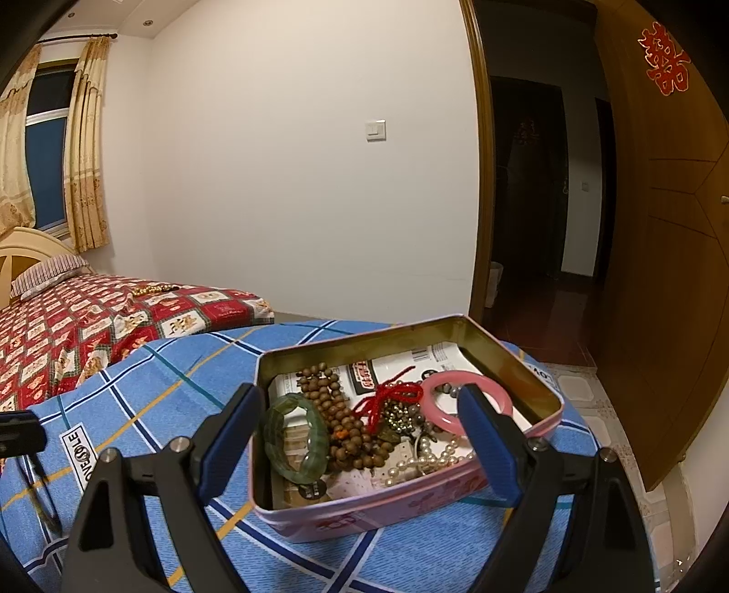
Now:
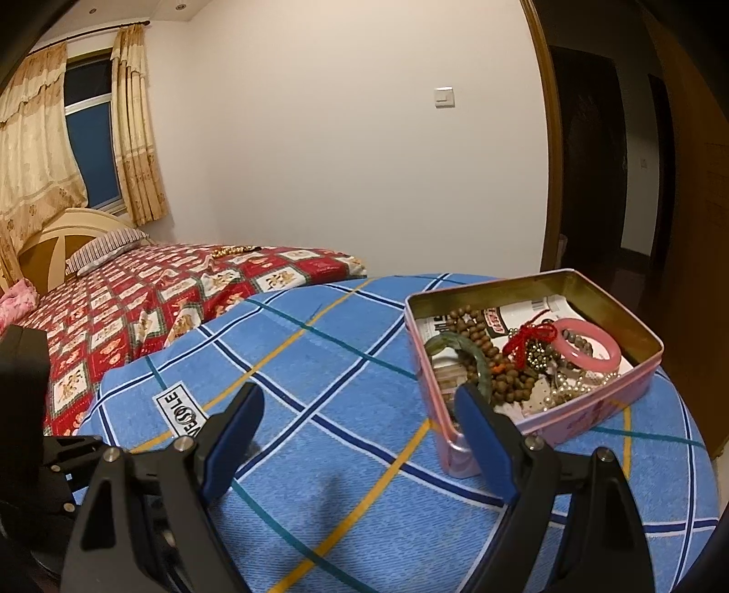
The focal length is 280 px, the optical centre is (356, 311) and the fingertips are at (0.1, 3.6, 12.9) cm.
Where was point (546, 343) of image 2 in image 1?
[409, 404]
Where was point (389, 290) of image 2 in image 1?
[268, 341]
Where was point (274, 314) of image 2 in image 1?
[161, 363]
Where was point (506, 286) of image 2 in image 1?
[386, 335]
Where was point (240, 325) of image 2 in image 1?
[132, 372]
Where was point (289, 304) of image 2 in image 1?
[175, 353]
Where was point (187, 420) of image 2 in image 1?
[83, 459]
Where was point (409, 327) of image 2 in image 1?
[257, 386]
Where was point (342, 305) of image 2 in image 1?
[219, 357]
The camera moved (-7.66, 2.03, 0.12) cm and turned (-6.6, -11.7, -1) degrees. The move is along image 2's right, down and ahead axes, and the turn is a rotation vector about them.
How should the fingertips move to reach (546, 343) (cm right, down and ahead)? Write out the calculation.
In image 1: (409, 404)
Lens distortion: too large to triangulate
Depth ≈ 18.9 cm
Right of the camera ≈ 15.6 cm
Down from the camera ≈ 2.6 cm
From the fingertips = (right, down, depth) − fingertips = (15.6, 2.6, 18.9) − (0.1, 3.6, 12.9) = (15.5, -1.0, 6.0) cm
Between the fingers? no
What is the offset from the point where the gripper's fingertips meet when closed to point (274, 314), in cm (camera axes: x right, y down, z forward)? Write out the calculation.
In image 1: (161, 363)
Lens distortion: too large to triangulate
Depth ≈ 31.2 cm
Right of the camera ≈ -9.4 cm
Down from the camera ≈ 0.4 cm
From the fingertips = (right, down, depth) − fingertips = (-9.4, 0.4, 31.2) − (0.1, 3.6, 12.9) = (-9.5, -3.2, 18.3) cm
Between the fingers? no
